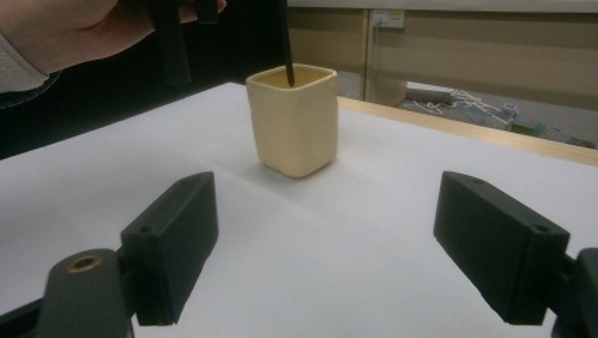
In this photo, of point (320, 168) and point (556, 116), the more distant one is point (556, 116).
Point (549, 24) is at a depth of one thousand one hundred ninety-seven millimetres.
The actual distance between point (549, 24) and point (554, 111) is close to six hundred forty-five millimetres.
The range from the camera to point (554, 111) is one thousand six hundred thirty-seven millimetres.
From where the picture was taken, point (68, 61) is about two hundred sixty-six millimetres away.
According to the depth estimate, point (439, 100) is two thousand two hundred millimetres from the camera.
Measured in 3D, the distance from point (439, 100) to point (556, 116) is seven hundred five millimetres.
